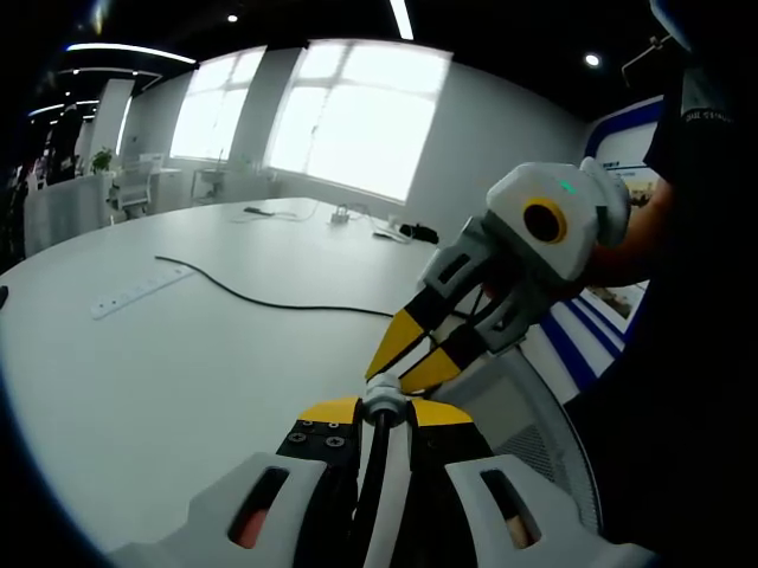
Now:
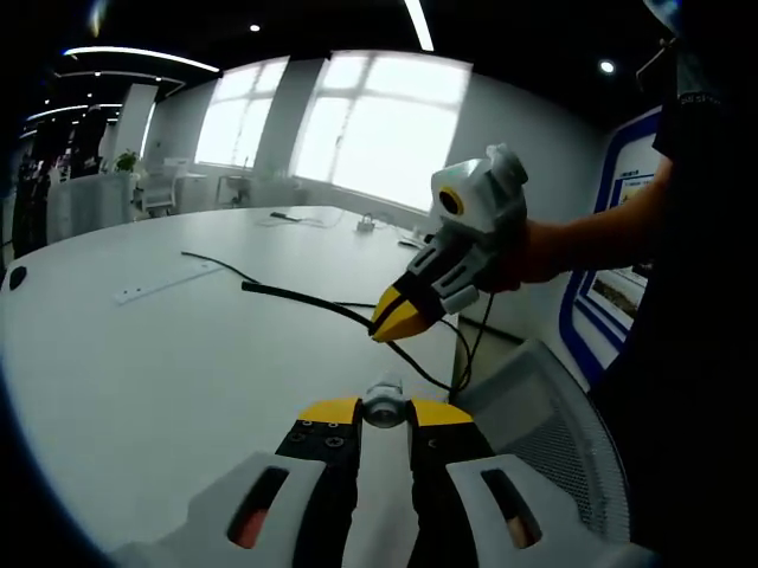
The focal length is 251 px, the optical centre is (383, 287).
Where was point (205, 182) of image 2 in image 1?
[180, 177]
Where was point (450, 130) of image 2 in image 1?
[427, 119]
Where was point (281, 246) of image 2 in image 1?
[255, 244]
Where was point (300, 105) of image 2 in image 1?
[275, 96]
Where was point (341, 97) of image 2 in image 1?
[318, 87]
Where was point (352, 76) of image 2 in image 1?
[329, 65]
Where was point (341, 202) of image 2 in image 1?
[316, 193]
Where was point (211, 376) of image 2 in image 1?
[192, 389]
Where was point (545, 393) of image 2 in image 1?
[518, 397]
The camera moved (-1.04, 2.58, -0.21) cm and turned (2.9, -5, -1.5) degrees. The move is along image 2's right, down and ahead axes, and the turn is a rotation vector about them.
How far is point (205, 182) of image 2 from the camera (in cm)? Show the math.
In image 1: (180, 177)
Lens distortion: too large to triangulate
Estimated depth ≈ 270.4 cm
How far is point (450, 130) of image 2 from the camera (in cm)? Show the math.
In image 1: (427, 119)
Lens distortion: too large to triangulate
Estimated depth ≈ 206.3 cm
